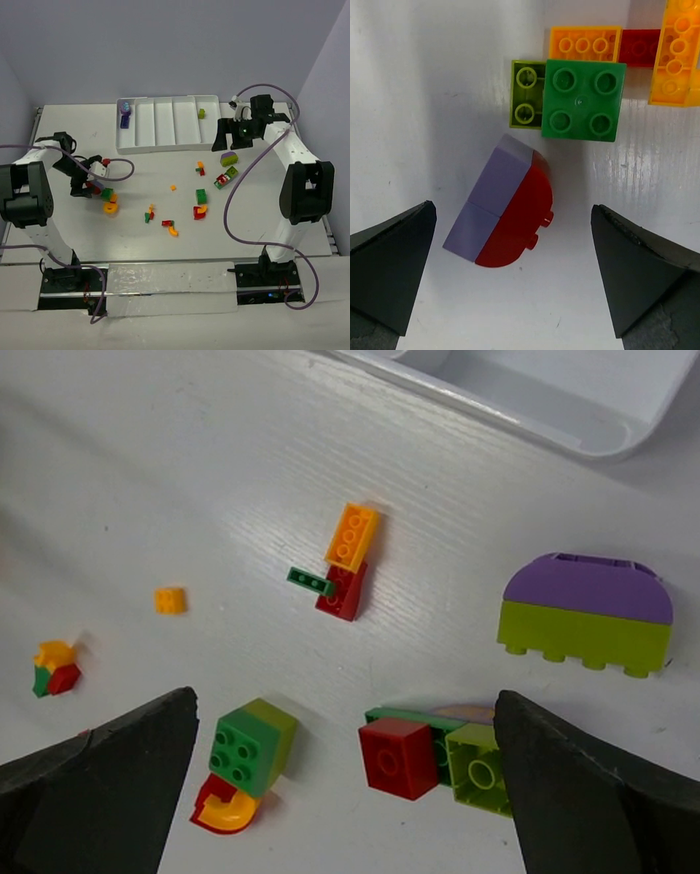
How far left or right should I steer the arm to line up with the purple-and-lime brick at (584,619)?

Right by 9.3 cm.

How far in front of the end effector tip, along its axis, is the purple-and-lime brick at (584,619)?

Approximately 5.6 cm.

